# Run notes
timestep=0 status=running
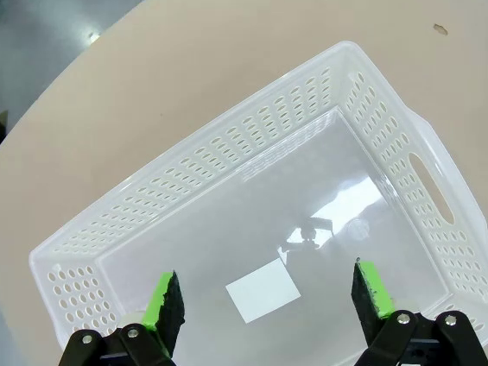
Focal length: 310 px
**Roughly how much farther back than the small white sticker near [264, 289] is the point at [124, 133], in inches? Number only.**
1.7

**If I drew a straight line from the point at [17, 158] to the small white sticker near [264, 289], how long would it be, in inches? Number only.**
12.7

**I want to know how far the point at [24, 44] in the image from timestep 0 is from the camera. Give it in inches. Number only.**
61.0

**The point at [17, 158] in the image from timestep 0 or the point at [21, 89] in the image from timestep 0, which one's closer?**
point at [17, 158] in the image from timestep 0

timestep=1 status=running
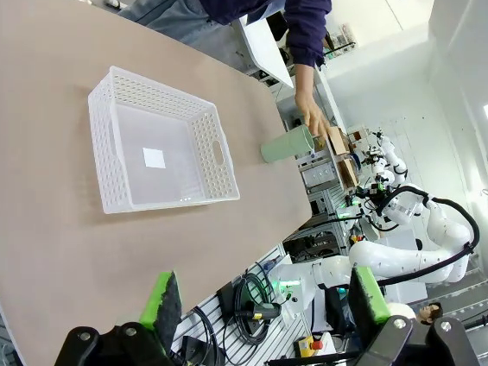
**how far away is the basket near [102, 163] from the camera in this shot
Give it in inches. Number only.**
16.2

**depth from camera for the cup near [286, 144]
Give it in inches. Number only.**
37.5

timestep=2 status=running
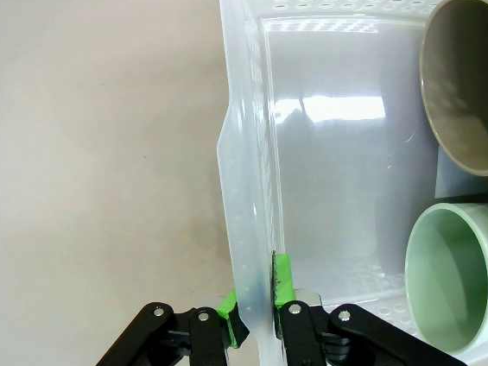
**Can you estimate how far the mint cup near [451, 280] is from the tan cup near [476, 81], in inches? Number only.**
4.9

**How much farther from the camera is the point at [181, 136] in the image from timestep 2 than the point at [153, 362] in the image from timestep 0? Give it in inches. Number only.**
4.1

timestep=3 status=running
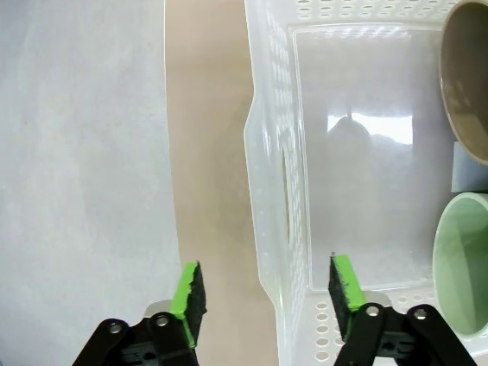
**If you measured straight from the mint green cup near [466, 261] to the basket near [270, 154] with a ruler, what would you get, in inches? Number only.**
6.4

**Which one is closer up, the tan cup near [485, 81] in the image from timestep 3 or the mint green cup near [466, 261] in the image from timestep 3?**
tan cup

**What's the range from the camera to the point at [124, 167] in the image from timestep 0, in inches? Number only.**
10.9

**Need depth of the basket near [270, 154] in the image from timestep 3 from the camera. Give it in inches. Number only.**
5.2

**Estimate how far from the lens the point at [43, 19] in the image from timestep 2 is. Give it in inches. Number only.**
6.4

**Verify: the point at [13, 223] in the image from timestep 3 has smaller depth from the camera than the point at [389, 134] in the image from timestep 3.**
No.

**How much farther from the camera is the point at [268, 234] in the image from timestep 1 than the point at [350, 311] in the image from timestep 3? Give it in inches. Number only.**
29.1

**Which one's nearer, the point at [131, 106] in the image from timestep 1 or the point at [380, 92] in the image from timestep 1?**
point at [131, 106] in the image from timestep 1

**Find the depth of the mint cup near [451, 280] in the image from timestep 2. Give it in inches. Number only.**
6.4

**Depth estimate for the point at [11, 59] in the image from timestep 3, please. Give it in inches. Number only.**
46.7

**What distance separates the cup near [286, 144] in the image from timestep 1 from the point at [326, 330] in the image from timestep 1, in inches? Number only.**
80.3

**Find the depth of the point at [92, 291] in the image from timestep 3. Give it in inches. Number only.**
54.2

